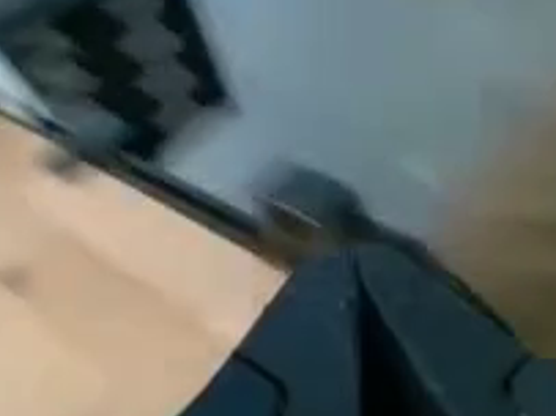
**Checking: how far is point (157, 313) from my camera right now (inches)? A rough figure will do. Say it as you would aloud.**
seventeen inches

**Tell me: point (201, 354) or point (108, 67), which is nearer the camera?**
point (201, 354)

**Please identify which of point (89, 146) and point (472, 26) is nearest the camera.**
point (89, 146)

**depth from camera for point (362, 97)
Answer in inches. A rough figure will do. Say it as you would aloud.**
seventy-three inches

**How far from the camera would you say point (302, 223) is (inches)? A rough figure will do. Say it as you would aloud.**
fifteen inches

